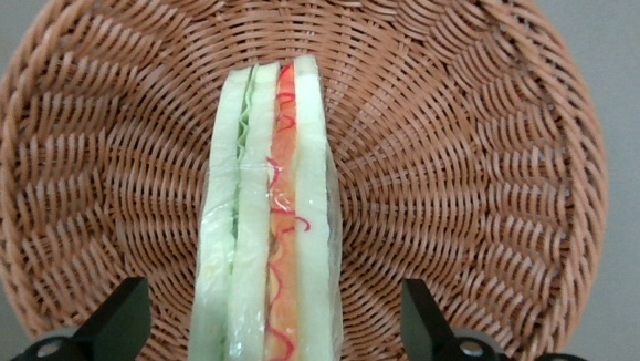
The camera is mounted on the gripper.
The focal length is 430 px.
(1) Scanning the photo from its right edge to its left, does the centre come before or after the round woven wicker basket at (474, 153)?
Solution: after
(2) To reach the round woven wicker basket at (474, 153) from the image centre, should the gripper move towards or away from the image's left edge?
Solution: away from
